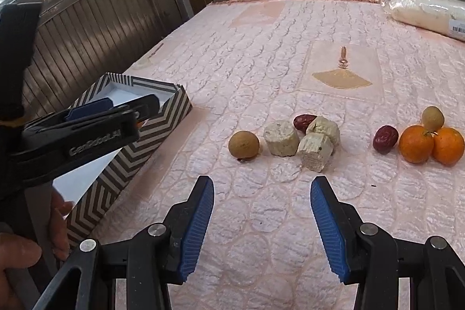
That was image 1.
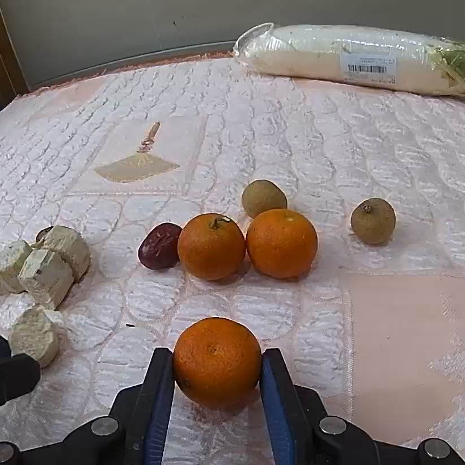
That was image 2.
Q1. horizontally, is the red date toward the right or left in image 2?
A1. Left

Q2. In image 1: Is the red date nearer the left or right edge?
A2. Right

